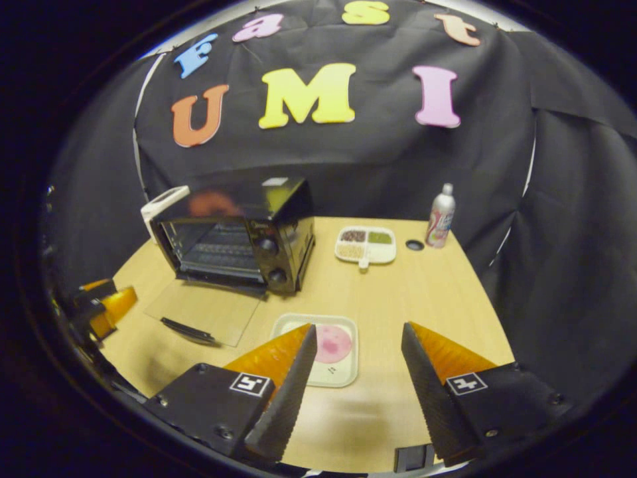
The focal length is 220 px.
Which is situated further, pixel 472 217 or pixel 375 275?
pixel 472 217

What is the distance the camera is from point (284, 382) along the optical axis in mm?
76

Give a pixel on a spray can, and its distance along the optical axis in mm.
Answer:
[439,215], 484 mm

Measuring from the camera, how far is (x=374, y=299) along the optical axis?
0.398 metres

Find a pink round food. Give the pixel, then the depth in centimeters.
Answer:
[334,343], 31.9 centimeters

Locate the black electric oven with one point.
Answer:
(242, 236)

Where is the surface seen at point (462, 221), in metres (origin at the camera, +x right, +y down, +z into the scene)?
(0.568, -0.085, 0.701)

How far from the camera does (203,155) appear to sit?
0.738m

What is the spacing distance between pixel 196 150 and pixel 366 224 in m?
0.803

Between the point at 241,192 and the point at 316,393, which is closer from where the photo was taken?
the point at 316,393

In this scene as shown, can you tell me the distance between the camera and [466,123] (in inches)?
19.53

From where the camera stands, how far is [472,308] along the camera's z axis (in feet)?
1.073

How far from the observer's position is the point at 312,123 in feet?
2.076

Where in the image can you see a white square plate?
(288,326)

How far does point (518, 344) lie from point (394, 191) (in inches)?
35.76

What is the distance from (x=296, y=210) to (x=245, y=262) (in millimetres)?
189

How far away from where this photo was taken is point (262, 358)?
0.097 meters

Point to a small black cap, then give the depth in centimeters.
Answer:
(415,245), 55.0 centimeters

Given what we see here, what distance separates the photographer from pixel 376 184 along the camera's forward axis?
0.707m

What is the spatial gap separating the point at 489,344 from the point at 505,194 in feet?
2.331

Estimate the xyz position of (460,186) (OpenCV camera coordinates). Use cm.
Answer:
(51.3, -22.7, 63.0)

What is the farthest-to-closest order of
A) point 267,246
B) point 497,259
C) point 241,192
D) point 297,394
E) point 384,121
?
point 497,259, point 384,121, point 241,192, point 267,246, point 297,394
